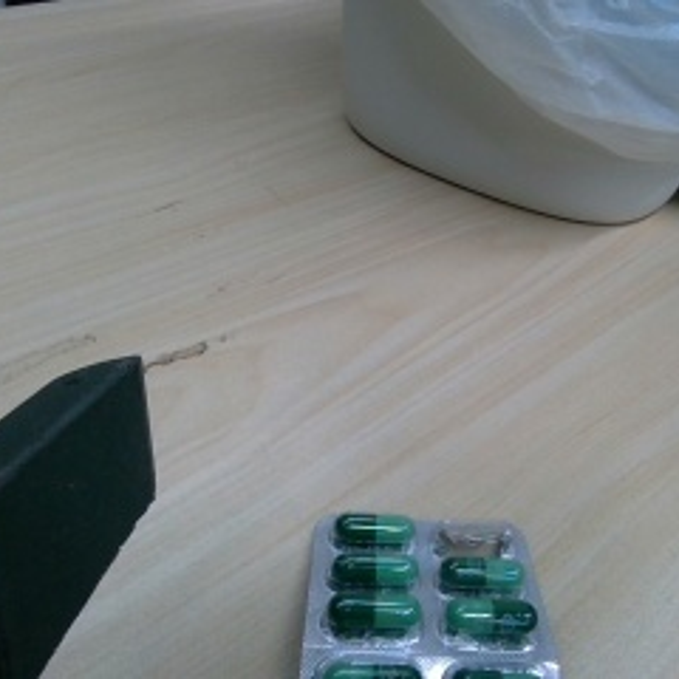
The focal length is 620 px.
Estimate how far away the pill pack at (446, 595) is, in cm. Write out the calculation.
True size ~ 5.7 cm
Edges: (309, 595), (538, 595)
Size in pixels = 538 - 309 = 229 px
Distance = focal length * true size / size in pixels = 620 * 5.7 / 229 = 15.4 cm
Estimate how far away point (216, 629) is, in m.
0.150
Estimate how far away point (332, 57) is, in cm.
37.9
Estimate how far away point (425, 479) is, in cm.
18.4
